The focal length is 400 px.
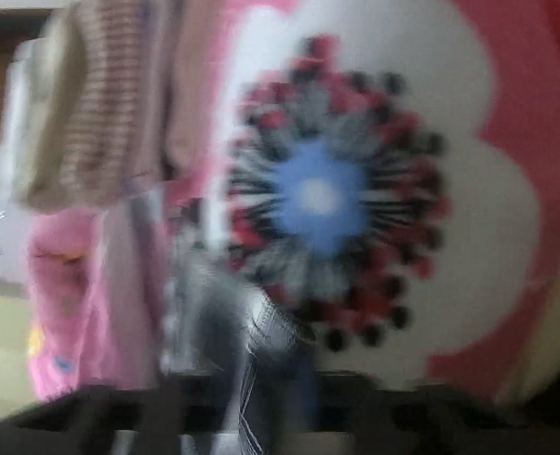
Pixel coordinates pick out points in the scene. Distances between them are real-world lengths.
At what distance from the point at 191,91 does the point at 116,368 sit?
1.674 ft

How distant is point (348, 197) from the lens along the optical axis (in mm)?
173

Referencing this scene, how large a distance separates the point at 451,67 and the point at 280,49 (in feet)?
0.271

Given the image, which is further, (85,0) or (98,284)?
(98,284)

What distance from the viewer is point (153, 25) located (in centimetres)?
36.8

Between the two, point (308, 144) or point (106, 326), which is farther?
point (106, 326)

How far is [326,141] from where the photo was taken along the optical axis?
17.4cm

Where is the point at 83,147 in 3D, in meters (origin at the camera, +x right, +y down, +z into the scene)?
(-0.199, -0.084, 0.371)

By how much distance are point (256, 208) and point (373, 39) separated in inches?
3.81

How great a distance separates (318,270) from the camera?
178mm

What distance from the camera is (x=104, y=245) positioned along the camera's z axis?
27.03 inches

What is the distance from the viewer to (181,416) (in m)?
0.074

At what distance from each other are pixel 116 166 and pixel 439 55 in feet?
1.063

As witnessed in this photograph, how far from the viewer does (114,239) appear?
2.279 feet

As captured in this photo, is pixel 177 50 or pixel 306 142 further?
pixel 177 50

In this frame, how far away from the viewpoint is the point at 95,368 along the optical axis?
2.098 feet

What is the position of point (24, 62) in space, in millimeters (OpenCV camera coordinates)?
(-299, -203, 381)

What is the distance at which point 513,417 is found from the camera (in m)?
0.067

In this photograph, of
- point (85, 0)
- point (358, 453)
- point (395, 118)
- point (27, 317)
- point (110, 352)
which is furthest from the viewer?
point (27, 317)

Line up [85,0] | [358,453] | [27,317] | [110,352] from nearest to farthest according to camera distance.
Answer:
[358,453] < [85,0] < [110,352] < [27,317]

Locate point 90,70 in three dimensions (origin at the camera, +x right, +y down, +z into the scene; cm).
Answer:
(-19.5, -16.8, 36.6)

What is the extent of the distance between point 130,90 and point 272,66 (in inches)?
9.62

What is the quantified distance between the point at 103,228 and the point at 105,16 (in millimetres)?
441
